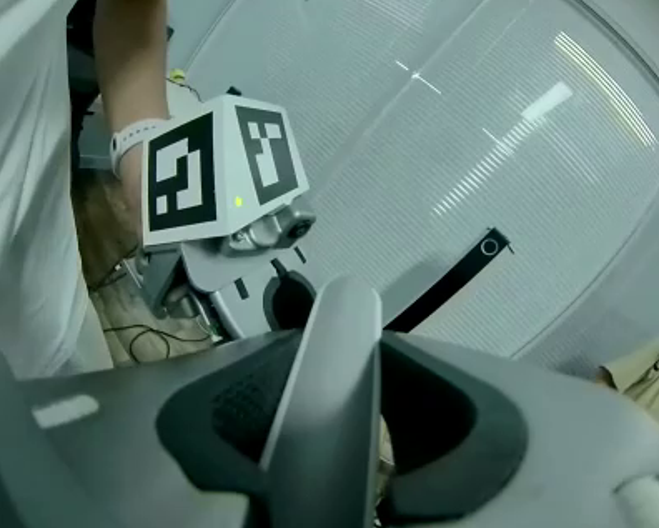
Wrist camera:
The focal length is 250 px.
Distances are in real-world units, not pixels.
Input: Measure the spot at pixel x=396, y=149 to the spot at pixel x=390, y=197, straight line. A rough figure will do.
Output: ~8in.
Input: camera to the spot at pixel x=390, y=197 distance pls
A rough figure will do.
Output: ~39in.
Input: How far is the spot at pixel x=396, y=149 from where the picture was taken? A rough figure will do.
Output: ~37in.
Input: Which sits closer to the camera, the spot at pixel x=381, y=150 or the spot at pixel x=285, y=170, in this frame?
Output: The spot at pixel x=285, y=170.
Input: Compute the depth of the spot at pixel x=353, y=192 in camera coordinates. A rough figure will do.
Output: ~41in.
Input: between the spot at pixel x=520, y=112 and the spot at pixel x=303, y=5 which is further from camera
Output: The spot at pixel x=303, y=5.
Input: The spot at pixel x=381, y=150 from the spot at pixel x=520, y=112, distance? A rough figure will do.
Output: ~24in.
